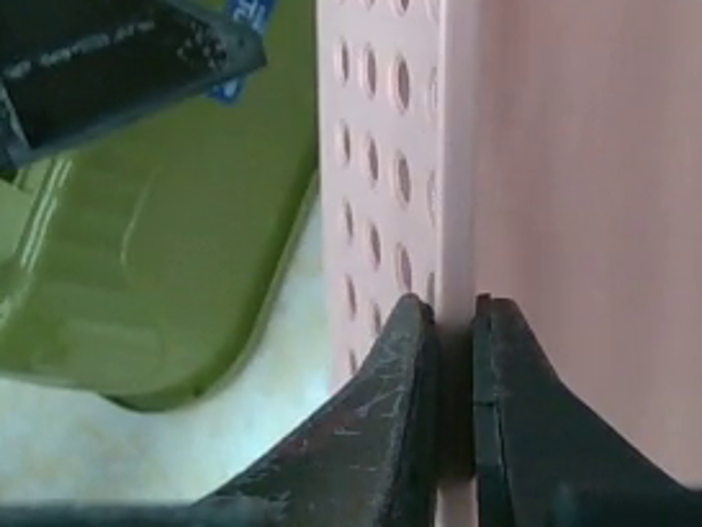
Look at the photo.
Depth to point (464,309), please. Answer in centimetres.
13cm
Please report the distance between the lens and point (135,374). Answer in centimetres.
53cm
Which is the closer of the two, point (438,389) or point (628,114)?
Point (438,389)
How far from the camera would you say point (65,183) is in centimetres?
43cm
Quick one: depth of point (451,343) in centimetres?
12cm
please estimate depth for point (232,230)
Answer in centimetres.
52cm
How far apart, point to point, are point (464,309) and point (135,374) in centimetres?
41cm
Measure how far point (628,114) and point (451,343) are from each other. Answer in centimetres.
13cm
